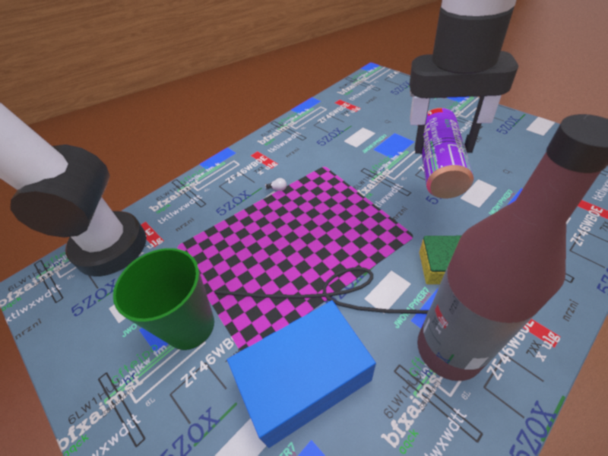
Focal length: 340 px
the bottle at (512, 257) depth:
23.2 cm
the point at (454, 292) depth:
28.7 cm
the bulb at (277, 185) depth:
58.9 cm
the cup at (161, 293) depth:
43.0 cm
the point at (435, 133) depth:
44.1 cm
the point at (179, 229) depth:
56.6 cm
